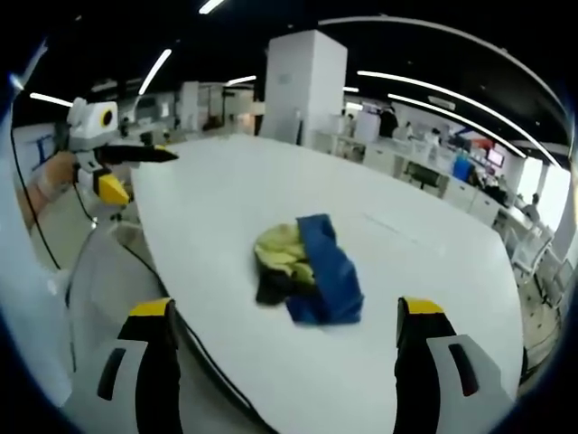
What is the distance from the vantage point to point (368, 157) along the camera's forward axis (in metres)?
2.265

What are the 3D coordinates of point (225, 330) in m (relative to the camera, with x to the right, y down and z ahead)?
(-0.093, 0.173, 0.247)

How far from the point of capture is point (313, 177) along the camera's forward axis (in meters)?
0.840

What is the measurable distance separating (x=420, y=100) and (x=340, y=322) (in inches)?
286.86

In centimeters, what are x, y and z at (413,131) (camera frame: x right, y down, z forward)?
(461.6, -311.3, 533.6)

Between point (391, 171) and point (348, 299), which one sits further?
point (391, 171)

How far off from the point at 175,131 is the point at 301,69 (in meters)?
4.467

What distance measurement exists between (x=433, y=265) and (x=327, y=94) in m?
3.180

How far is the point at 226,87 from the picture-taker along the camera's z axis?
526.8cm

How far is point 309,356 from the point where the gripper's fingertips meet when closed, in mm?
175

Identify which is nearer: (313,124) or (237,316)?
(237,316)

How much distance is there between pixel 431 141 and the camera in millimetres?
4066

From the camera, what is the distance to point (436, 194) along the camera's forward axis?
2.370 meters

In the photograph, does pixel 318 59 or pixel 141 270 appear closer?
pixel 141 270

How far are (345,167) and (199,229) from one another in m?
0.885

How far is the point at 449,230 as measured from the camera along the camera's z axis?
0.550 m

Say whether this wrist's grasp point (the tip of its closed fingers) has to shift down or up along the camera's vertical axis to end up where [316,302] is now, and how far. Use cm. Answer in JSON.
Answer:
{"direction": "down", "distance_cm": 7.9}

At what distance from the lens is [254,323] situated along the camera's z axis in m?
0.266

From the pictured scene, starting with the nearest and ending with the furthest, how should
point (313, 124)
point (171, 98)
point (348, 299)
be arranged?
point (348, 299) < point (313, 124) < point (171, 98)

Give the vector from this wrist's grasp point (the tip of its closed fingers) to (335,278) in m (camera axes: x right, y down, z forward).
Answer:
(0.070, 0.045, 0.168)

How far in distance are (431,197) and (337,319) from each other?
94.9cm

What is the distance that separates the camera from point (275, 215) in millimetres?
543

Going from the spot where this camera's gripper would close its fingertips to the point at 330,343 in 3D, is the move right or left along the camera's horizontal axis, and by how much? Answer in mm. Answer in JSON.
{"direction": "right", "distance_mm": 57}

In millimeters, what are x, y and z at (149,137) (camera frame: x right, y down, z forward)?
(-3945, -2298, 4172)

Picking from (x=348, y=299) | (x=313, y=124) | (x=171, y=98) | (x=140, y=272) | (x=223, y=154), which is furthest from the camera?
(x=171, y=98)

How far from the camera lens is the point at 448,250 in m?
0.443

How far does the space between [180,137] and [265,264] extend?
629.7 cm
